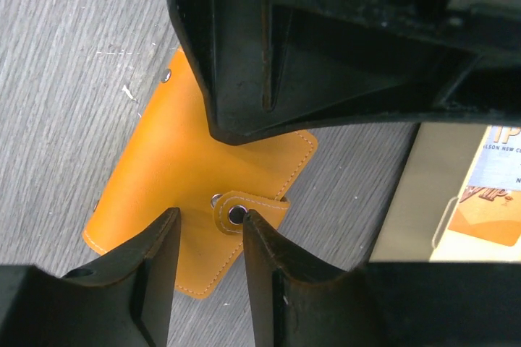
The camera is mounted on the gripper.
Query: The card holder at pixel (184, 171) sideways from the fingers: how far? Answer in cm. Roughly is fine.
Result: left 1
Query: From the fingertips, how far forward (along the gripper axis) is the card holder at pixel (184, 171)? Answer in cm. Roughly is fine. Number only.
Result: 1
Query: does the tool need to go right to center on the metal snap at pixel (238, 211)
Result: yes
